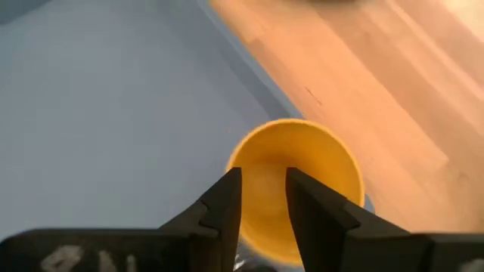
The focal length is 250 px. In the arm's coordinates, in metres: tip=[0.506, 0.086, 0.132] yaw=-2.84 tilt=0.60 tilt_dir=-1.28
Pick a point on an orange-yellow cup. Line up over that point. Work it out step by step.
Orange-yellow cup: at (291, 143)
Going straight down, the gripper lands at: (251, 187)
Offset right in the image: about 0.024 m
Offset up in the image: about 0.026 m
Image right, in the arm's axes = (cos(yaw), sin(yaw)) = (cos(-2.84), sin(-2.84)) = (-0.955, -0.297)
Image up, in the arm's axes = (-sin(yaw), cos(yaw)) = (0.297, -0.955)
Move = offset right * image right + offset up * image up = 0.024 * (-0.955, -0.297) + 0.026 * (0.297, -0.955) = (-0.015, -0.032) m
New position = tip + move = (0.506, 0.086) + (-0.015, -0.032) = (0.491, 0.054) m
Distance to move = sqrt((-0.015)^2 + (-0.032)^2) = 0.035 m
Lined up to begin with (within 0.02 m)? 0.035 >= 0.02, so no
